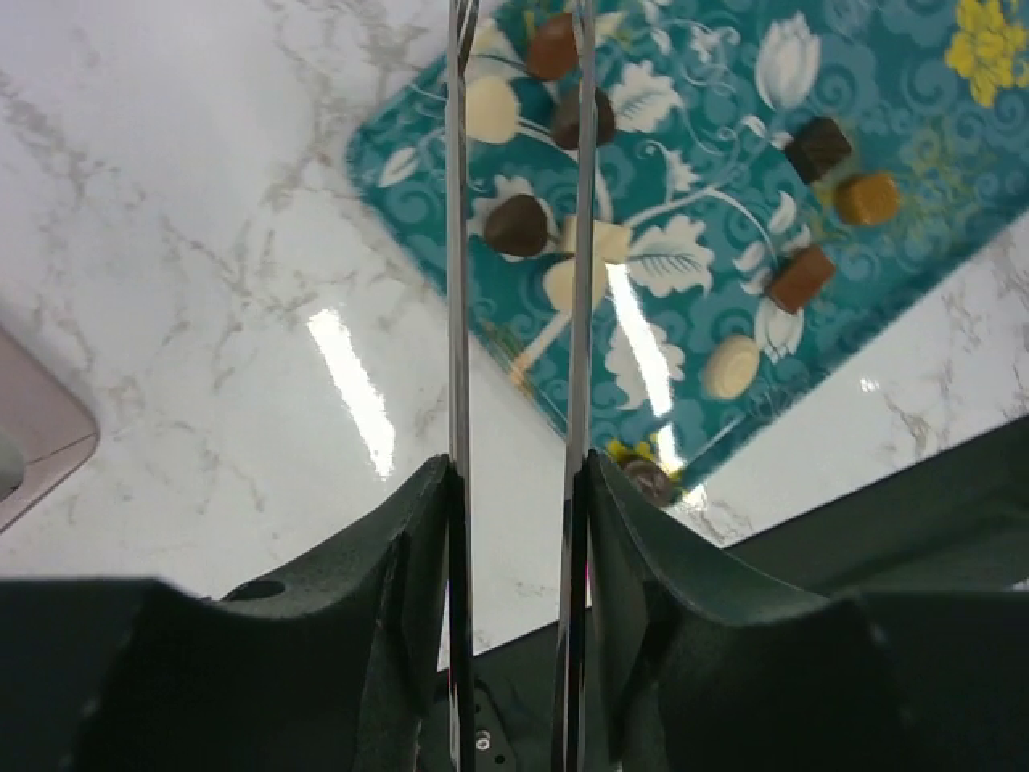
Length of the chocolate at <791, 290> (longest side)?
3.9 centimetres

The teal tray at <713, 84> — depth?
33.5 centimetres

